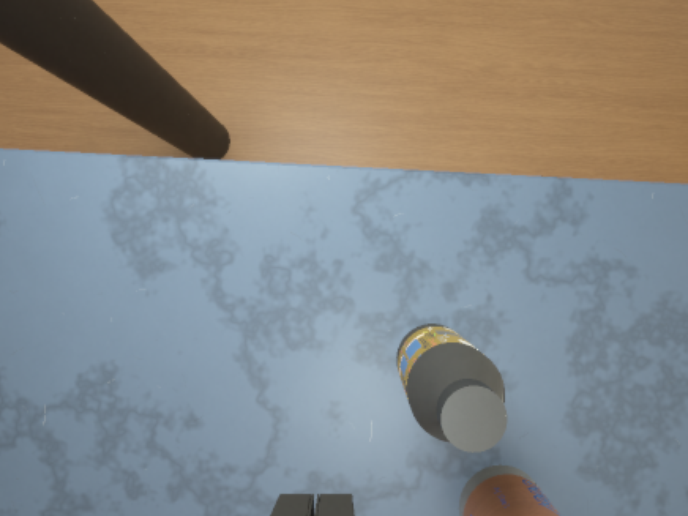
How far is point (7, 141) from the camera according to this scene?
1.037 metres

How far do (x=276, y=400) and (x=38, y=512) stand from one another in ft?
0.609

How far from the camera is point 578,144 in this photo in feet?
3.268

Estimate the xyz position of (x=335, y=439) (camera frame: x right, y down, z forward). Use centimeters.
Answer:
(-0.5, 12.8, 35.2)

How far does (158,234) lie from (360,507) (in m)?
0.241

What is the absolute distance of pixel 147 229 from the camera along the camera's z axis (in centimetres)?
35.6

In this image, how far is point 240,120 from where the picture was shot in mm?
1020

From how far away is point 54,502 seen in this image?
35.9 centimetres

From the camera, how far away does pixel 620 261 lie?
0.345 metres

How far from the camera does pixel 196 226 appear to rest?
1.166 feet

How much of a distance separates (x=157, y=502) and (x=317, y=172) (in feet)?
0.853

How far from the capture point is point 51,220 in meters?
0.359

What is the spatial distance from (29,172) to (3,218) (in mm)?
37

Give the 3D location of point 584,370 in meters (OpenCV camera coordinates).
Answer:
(0.172, 0.079, 0.346)
